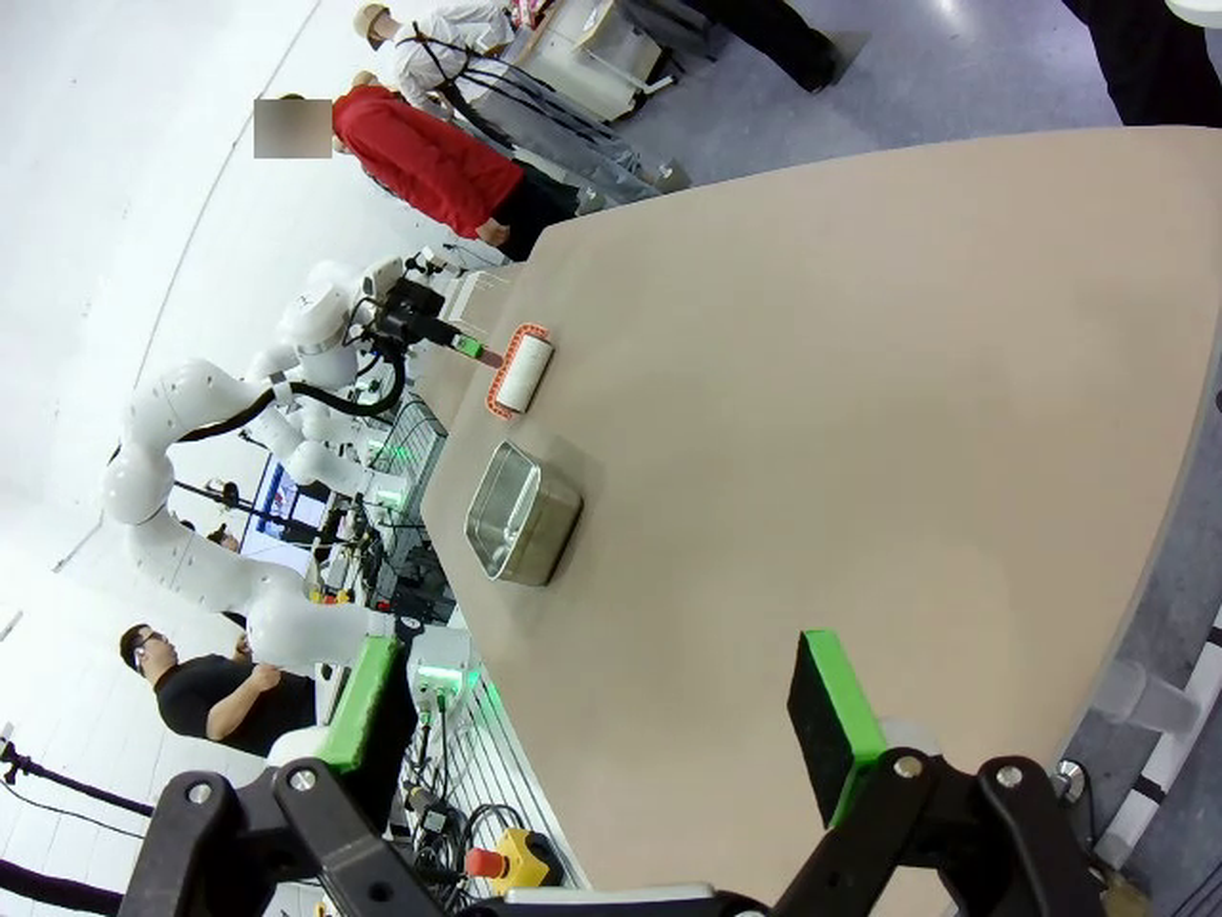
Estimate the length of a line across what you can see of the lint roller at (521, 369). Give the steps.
Real size ≈ 13.7 cm
Opposite edges: (500, 417), (541, 326)
Size in pixels = √((541 − 500)² + (417 − 326)²) = 100 px
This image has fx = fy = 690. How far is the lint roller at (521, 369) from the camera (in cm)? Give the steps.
Distance = focal length × real size ÷ size in pixels = 690 × 13.7 ÷ 100 = 94.5 cm
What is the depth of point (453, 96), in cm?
260.4
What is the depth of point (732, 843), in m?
0.370
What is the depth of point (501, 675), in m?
0.721
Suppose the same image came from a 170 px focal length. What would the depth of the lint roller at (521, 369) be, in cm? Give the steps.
Distance = focal length × real size ÷ size in pixels = 170 × 13.7 ÷ 100 = 23.3 cm
